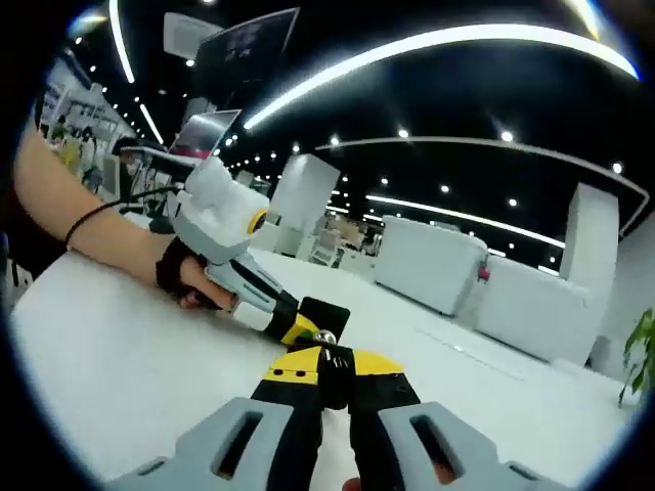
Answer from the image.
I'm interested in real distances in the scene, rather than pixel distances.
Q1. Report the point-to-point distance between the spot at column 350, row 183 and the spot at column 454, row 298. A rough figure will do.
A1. ~457 cm

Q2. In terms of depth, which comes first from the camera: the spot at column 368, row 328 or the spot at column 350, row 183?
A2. the spot at column 368, row 328

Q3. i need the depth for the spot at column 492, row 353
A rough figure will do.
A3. ~36 cm

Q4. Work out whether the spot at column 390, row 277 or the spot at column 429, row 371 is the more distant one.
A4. the spot at column 390, row 277

